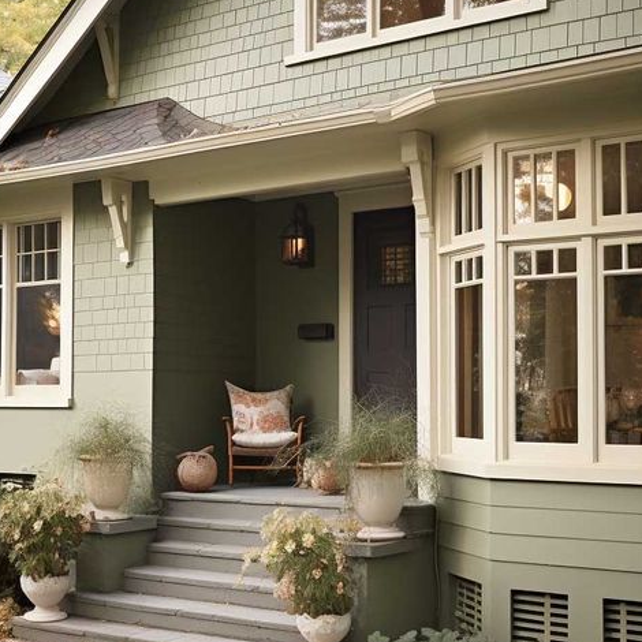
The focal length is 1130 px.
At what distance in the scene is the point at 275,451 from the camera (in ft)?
30.2

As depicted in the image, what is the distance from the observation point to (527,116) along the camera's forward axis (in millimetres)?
6857

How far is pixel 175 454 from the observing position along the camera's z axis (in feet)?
29.9

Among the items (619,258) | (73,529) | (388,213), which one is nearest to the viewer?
(619,258)

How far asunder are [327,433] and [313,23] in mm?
3221

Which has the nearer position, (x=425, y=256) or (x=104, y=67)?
(x=425, y=256)

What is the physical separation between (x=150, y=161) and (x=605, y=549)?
4.35 meters

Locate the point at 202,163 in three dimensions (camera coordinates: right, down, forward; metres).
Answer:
(-0.92, -1.22, 8.70)

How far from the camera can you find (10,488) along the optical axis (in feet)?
29.1

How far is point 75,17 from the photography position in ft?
31.0

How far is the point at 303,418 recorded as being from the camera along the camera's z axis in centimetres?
943

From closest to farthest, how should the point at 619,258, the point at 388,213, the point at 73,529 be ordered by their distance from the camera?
the point at 619,258 < the point at 73,529 < the point at 388,213

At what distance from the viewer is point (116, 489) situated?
333 inches

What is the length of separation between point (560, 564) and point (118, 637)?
299 centimetres

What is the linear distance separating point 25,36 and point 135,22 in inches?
567

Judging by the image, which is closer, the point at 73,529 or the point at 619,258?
the point at 619,258

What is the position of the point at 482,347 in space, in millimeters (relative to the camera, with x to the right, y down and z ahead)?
(1005, 165, 7065)

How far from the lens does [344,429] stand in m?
9.08

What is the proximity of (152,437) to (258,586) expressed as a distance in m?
1.84

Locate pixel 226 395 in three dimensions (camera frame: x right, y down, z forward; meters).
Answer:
(-0.82, 0.64, 9.68)

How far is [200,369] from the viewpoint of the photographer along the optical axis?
9.48 m

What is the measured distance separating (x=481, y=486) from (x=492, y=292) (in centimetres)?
118

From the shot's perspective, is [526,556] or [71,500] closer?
[526,556]
